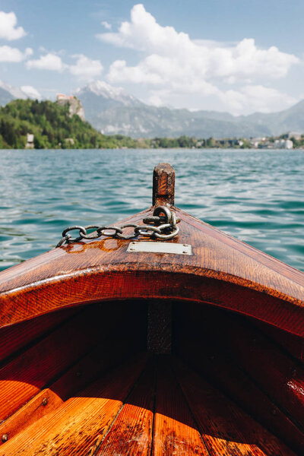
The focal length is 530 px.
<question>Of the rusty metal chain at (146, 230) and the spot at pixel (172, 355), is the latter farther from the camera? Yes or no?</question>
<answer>Yes.</answer>
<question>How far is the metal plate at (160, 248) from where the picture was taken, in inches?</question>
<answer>Around 41 inches.</answer>
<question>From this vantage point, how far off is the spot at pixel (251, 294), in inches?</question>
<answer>Around 37 inches.</answer>
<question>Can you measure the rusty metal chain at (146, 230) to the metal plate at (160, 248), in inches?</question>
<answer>Around 6 inches.</answer>
